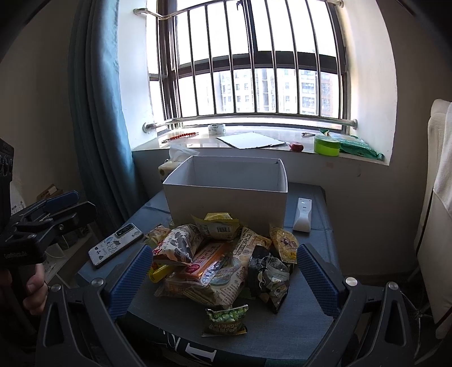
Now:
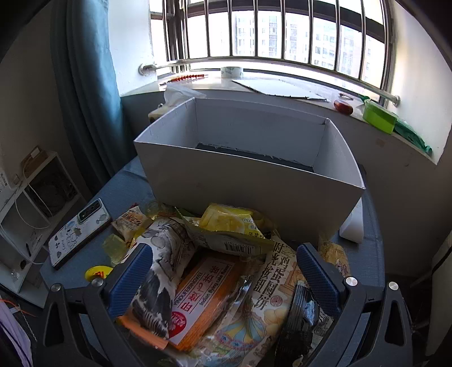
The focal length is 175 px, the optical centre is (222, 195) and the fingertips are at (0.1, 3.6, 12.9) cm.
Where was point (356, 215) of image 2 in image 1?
[303, 214]
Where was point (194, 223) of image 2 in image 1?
[201, 221]
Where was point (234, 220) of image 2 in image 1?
[220, 216]
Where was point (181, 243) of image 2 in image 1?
[194, 234]
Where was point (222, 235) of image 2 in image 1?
[215, 222]
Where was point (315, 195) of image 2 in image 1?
[262, 201]
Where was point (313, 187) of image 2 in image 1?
[261, 197]
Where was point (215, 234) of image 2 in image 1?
[212, 222]
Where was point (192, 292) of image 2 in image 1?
[202, 256]
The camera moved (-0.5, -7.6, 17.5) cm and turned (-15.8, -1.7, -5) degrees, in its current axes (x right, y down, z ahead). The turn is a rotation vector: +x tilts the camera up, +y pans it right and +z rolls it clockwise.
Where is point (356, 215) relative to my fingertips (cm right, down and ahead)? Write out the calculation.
In image 1: (303, 214)
Lens distortion: too large to triangulate
Depth ≈ 22.0 cm
Right of the camera ≈ 21.8 cm
Down from the camera ≈ 3.2 cm
Offset = (right, down, depth) - fingertips = (21.8, 3.2, 22.0) - (0.1, 3.6, 12.9) = (21.7, -0.4, 9.1) cm
Between the fingers? no
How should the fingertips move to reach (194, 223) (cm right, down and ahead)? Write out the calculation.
In image 1: (201, 221)
Lens distortion: small
With the camera's turn undone = (201, 221) rotated by (15.8, 1.7, 5) degrees = (206, 171)
Parallax in y = 171 - 223 = -52 px
Pixels from centre = 171 - 195 = -24 px
Depth = (focal length · move down - pixels from centre · move ahead) / parallax = (175 · (-7.6) - (-24) · 17.5) / (-52) = (-1330 - (-420)) / (-52) = -910 / (-52) = 17.5 cm
Right of the camera = (x - centre x) · depth / focal length = (194 - 222) · 17.5 / 175 = -2.8 cm
Down from the camera = (y - centre y) · depth / focal length = (223 - 195) · 17.5 / 175 = 2.8 cm
Offset = (right, down, depth) - fingertips = (-2.8, 2.8, 17.5) - (0.1, 3.6, 12.9) = (-2.9, -0.8, 4.6) cm
Between the fingers? no
